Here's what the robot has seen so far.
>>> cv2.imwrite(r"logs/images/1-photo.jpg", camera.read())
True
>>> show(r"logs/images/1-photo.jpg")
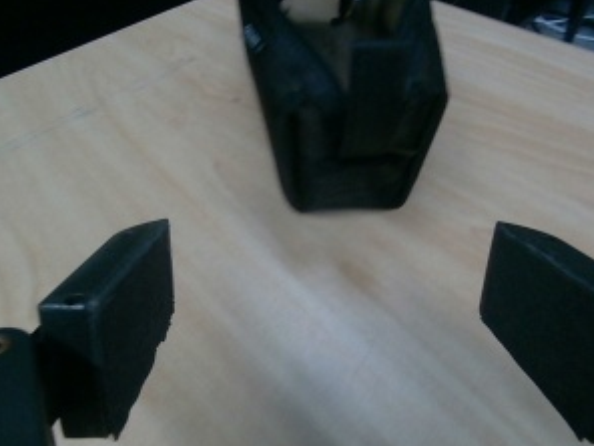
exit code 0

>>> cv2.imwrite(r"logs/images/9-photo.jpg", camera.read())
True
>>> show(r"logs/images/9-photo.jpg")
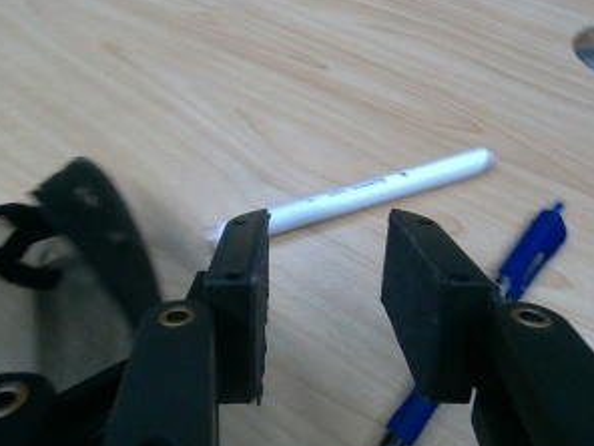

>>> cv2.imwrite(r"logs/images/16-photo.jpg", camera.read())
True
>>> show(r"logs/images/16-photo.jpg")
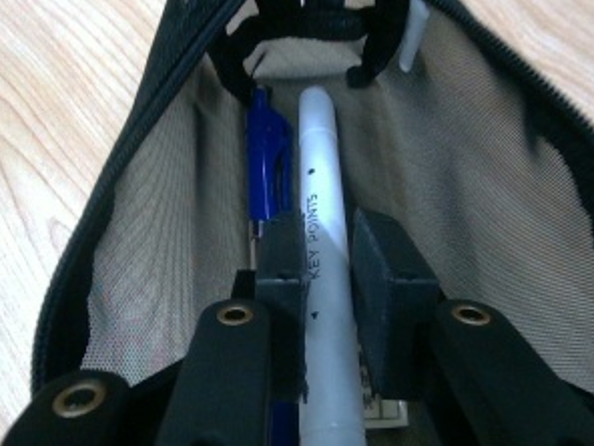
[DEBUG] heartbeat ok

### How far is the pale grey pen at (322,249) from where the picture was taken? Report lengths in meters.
0.103 m

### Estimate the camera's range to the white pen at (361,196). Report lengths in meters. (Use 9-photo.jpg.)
0.210 m

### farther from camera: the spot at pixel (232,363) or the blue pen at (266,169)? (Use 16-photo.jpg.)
the blue pen at (266,169)

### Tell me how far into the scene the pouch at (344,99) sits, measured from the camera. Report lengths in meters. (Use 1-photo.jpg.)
0.160 m

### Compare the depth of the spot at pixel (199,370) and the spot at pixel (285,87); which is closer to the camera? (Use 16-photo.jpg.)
the spot at pixel (199,370)

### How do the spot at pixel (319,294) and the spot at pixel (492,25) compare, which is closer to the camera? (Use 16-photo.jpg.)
the spot at pixel (319,294)

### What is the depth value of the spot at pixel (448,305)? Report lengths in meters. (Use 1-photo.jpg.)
0.173 m

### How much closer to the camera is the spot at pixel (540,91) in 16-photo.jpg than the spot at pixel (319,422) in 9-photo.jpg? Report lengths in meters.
0.092 m

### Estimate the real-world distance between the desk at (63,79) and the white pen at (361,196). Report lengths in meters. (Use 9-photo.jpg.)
0.210 m

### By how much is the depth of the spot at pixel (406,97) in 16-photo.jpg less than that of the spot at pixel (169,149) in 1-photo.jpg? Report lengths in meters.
0.071 m

